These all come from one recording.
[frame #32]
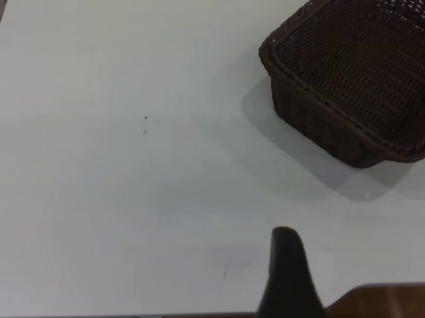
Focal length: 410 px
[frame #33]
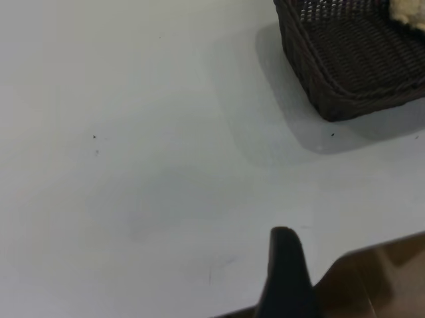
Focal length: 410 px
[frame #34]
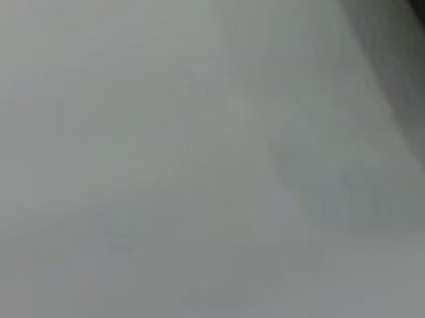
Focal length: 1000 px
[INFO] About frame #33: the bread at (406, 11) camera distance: 504 mm
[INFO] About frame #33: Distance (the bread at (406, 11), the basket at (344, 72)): 106 mm
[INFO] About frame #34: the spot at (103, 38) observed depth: 549 mm
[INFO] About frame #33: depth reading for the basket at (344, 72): 506 mm
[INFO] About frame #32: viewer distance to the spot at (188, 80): 535 mm
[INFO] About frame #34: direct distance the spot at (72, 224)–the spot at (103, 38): 109 mm
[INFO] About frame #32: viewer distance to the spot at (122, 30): 572 mm
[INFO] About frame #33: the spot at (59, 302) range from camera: 410 mm
